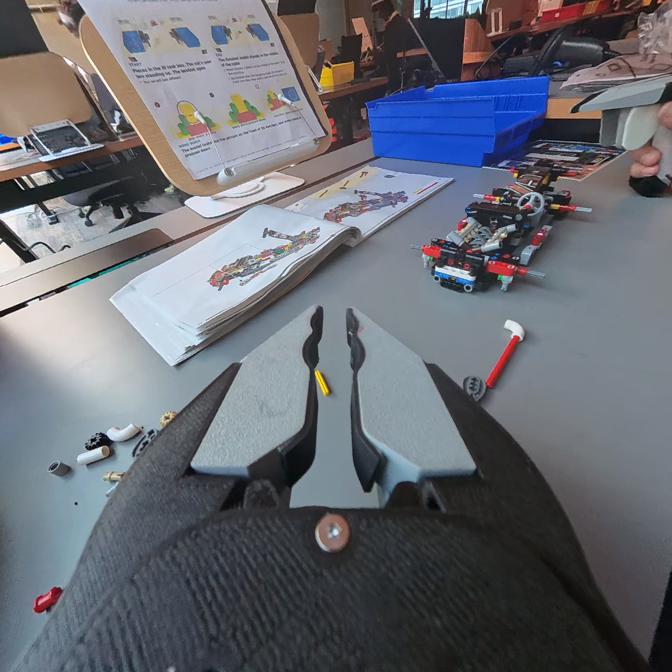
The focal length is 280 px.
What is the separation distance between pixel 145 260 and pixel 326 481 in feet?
1.407

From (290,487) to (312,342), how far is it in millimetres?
50

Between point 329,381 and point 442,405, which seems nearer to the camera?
point 442,405

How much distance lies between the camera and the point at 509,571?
0.045 metres

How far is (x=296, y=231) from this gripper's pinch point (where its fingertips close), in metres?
0.279

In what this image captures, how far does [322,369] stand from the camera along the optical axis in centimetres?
23.1

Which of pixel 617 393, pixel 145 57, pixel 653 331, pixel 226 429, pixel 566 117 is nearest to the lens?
pixel 226 429

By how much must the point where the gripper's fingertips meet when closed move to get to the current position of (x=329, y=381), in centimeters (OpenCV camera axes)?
(-0.5, 5.1, 7.0)

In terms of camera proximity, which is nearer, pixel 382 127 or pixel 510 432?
pixel 510 432

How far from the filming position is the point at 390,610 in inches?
1.63

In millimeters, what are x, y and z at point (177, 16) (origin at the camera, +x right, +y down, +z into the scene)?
(-229, -462, 408)

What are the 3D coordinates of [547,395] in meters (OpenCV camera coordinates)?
(0.143, 0.040, 0.190)

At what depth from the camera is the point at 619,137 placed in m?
0.320

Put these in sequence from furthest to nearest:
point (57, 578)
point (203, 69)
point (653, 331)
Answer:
point (203, 69)
point (653, 331)
point (57, 578)

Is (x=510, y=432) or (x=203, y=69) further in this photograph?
(x=203, y=69)

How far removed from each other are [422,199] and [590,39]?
689 millimetres

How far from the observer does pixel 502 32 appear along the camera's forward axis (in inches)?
107.74

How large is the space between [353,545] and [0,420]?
342 mm

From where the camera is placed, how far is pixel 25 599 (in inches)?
5.77

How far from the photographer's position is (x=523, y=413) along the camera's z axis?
0.183m

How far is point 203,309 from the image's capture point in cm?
28.6

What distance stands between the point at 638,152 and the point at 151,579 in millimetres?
555

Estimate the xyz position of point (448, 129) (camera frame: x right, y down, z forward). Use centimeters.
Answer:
(20.8, -38.1, 52.1)

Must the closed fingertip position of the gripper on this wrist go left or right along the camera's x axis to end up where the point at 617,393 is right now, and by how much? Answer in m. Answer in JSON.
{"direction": "right", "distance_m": 0.185}

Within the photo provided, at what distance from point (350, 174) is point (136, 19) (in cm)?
38.1

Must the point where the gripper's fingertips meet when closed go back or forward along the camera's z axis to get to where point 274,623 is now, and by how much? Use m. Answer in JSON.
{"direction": "back", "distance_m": 0.112}

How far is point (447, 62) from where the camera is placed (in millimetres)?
819
